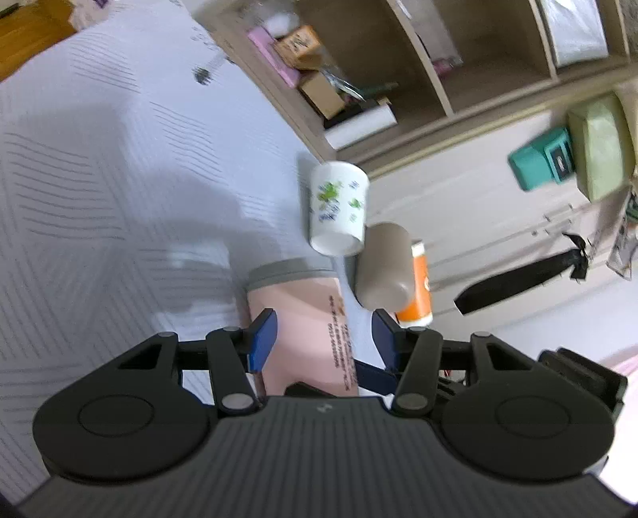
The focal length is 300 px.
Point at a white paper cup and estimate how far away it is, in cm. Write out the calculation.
Position in the image: (339, 186)
Opposite edges: (338, 256), (340, 162)
Span in the image = √((340 - 338)² + (256 - 162)²) = 94 px
Physical span ≈ 10.0 cm
Distance = focal length × physical span / span in the image = 300 × 10.0 / 94 = 31.9 cm
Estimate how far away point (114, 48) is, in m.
0.14
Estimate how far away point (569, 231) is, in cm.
72.5
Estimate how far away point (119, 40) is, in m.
0.14
